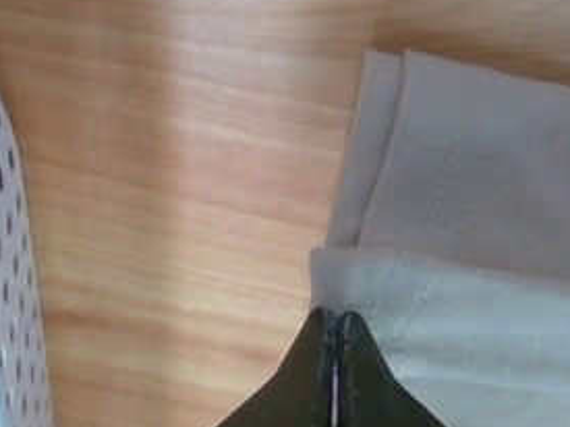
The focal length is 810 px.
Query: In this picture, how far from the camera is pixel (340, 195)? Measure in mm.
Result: 208 millimeters
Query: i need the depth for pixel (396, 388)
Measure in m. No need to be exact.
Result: 0.10 meters
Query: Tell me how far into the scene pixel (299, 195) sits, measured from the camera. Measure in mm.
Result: 213 millimeters
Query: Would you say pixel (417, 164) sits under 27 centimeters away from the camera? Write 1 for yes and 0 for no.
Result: 1
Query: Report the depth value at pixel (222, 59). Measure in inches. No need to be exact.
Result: 8 inches
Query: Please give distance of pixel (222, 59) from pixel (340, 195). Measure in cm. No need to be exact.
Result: 5 centimeters
